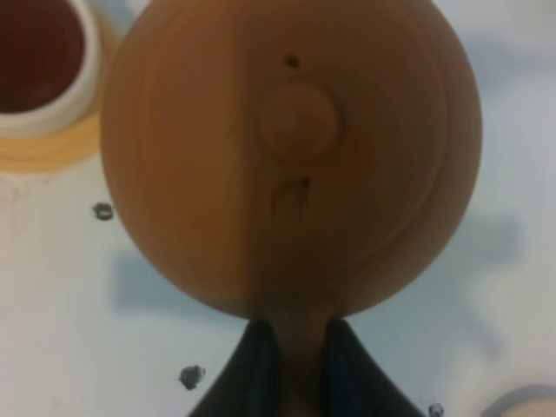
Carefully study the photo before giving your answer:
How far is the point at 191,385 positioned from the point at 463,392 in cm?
13.5

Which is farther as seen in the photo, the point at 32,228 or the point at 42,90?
the point at 32,228

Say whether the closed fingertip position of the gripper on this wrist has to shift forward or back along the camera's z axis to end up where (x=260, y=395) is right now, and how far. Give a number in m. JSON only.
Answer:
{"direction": "back", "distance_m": 0.035}

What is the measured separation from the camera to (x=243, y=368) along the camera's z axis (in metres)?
0.093

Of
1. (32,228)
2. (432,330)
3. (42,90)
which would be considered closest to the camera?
(42,90)

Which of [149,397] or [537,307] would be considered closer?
[149,397]

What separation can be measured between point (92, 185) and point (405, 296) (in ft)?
0.492

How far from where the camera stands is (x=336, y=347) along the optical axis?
101mm

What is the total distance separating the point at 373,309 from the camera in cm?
24.8

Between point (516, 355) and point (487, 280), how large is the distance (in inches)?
1.69

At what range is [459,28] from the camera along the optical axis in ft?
0.875

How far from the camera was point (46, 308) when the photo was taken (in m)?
0.203

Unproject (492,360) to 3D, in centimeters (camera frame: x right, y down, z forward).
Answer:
(10.7, 7.6, 27.0)

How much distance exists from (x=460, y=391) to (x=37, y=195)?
213 mm

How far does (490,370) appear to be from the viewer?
26.9cm

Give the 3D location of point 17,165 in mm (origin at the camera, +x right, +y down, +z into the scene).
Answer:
(-96, -16, 196)

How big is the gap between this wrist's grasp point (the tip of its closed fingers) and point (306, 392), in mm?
17

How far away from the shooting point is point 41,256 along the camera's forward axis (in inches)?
7.97

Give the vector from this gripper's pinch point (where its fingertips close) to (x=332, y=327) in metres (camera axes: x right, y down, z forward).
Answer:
(0.008, -0.005, -0.009)

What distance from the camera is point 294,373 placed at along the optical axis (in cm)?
10.5

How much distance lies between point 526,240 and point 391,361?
0.098 metres

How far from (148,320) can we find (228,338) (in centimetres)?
3.5

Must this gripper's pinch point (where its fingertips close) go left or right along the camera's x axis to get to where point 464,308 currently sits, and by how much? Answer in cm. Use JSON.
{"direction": "right", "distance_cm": 8.9}

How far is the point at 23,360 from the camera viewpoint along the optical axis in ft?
0.656

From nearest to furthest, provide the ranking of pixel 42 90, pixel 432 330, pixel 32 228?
pixel 42 90 → pixel 32 228 → pixel 432 330

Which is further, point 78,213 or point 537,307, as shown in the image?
point 537,307

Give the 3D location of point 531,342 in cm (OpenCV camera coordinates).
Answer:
(13.0, 6.9, 27.8)
